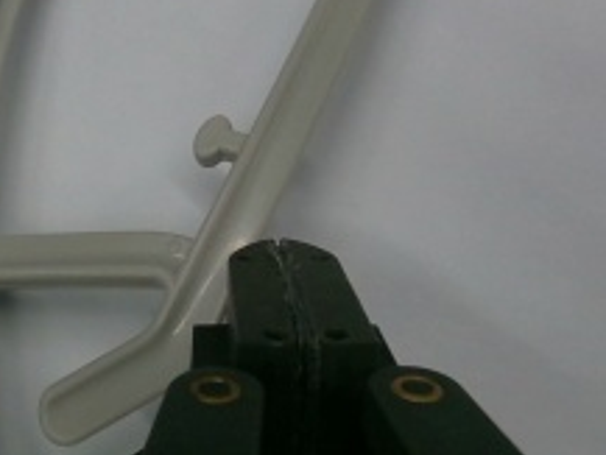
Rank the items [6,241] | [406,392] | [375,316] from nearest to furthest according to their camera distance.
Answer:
1. [406,392]
2. [6,241]
3. [375,316]

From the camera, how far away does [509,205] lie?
4.96 inches

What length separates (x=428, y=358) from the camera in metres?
0.114

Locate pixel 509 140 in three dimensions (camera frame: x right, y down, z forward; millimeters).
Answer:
(42, -18, 132)

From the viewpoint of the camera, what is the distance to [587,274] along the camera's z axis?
0.120 meters

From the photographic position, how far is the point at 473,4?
0.146 meters

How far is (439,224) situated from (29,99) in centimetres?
9.7

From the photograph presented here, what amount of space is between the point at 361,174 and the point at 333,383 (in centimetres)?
6.3

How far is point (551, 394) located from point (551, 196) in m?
0.039

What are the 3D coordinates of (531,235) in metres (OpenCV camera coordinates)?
(0.043, 0.002, 0.123)

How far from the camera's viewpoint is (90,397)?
0.086 metres

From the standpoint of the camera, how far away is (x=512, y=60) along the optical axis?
0.139m

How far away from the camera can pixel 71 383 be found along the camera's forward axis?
0.087 metres

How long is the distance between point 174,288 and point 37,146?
2.60 inches

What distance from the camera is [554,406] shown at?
11.0cm

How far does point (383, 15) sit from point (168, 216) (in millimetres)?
68

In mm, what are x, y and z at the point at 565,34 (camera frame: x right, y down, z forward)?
(56, -42, 141)

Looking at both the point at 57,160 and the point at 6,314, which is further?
the point at 57,160

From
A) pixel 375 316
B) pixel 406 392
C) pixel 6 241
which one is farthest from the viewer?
pixel 375 316

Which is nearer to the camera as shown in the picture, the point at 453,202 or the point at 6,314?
the point at 6,314

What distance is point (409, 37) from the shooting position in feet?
0.468

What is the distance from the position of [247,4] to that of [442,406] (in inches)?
4.41

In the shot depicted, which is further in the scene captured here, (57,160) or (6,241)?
(57,160)
